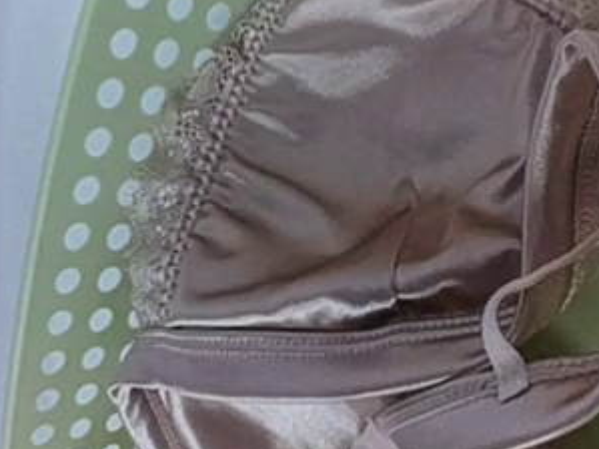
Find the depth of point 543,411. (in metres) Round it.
It's about 0.11 m away.
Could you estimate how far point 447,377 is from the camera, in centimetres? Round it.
It's roughly 14 cm from the lens.
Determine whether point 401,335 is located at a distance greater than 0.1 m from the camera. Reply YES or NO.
YES.
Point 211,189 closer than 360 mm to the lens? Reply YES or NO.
YES.
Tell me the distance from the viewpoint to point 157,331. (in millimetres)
Maybe 185 mm.
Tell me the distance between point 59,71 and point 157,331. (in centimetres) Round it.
It comes to 20 cm.
